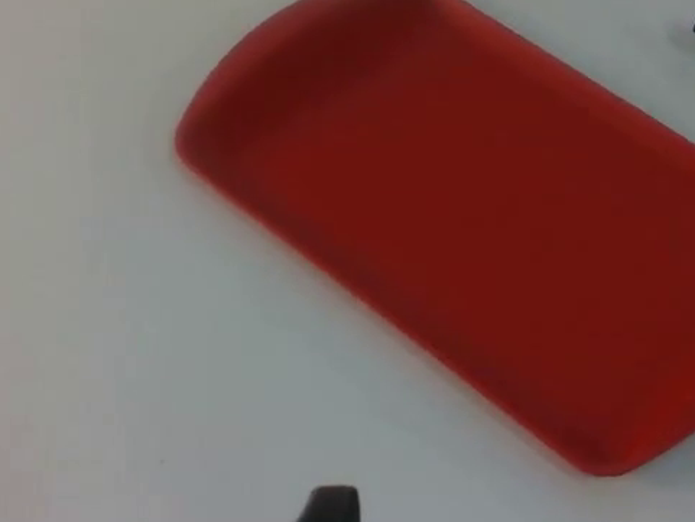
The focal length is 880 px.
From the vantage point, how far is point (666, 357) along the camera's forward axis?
1.693 feet

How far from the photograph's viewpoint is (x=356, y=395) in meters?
0.486

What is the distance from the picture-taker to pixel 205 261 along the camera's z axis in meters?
0.529

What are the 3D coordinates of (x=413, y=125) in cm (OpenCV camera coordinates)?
(4.5, -9.2, 60.7)

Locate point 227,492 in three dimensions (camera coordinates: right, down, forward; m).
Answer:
(-0.061, 0.117, 0.448)

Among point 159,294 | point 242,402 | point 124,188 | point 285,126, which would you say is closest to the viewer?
point 242,402

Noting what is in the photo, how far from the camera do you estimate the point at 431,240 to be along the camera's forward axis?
55.0 cm

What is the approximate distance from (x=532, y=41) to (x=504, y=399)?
311 millimetres

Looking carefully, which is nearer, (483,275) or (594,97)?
(483,275)

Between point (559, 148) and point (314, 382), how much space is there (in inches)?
9.76

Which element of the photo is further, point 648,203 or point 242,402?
point 648,203

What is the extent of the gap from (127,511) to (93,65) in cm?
31.4

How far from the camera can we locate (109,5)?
0.650 m

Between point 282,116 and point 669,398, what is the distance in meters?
0.304

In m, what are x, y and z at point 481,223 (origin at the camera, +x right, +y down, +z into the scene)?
(0.085, -0.024, 0.562)

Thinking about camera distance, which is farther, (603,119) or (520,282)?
(603,119)

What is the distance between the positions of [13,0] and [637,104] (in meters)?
0.447

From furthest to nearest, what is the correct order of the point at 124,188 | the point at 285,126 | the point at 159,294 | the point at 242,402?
the point at 285,126 → the point at 124,188 → the point at 159,294 → the point at 242,402

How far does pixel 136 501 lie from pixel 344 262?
0.596 ft

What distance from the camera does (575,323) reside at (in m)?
0.524

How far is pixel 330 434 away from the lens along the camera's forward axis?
0.471 metres

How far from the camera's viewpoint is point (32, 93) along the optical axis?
0.594 meters

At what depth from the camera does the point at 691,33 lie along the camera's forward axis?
69.3cm
